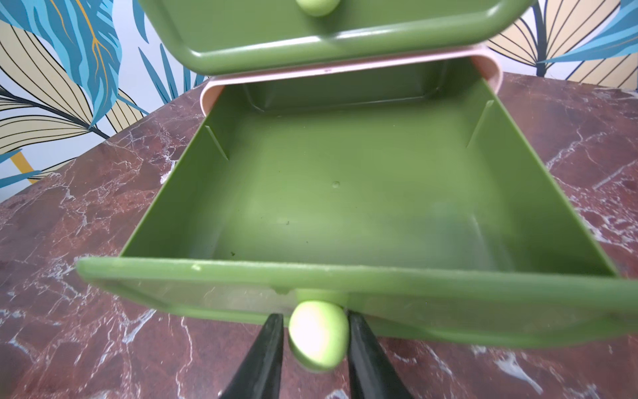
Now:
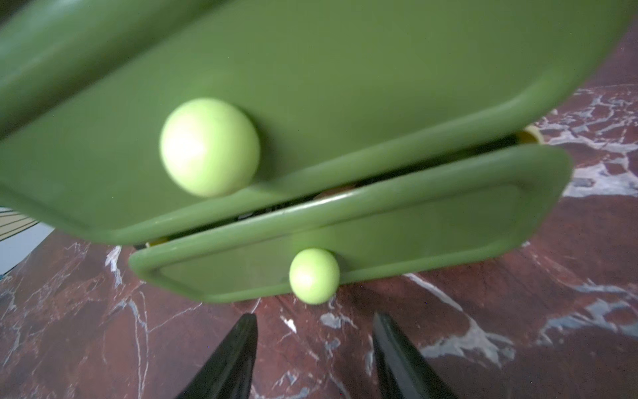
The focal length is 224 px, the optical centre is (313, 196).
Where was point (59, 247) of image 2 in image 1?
[107, 161]
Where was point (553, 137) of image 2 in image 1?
hidden
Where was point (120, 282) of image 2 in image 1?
hidden
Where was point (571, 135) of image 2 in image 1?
hidden
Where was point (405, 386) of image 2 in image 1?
on the gripper
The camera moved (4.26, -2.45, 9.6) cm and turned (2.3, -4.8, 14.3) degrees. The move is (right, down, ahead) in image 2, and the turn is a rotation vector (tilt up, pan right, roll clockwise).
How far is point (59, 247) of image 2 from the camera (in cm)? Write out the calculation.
Same point in image 1: (107, 161)
Lens distortion: small
With the camera's turn undone = (107, 161) rotated by (-2.3, 4.8, -14.3) degrees = (138, 218)
Disparity in x = 138 - 59 = 79 px
Pixels from centre = 138 - 313 = -175 px
Depth = (focal length * move right - pixels from centre * move ahead) / disparity = (224 * 4.26 - (-175) * 9.6) / 79 = (954.24 - (-1680)) / 79 = 2634.24 / 79 = 33.3 cm
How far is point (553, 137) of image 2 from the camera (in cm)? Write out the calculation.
Same point in image 1: hidden, so can't triangulate
Depth: about 14.5 cm
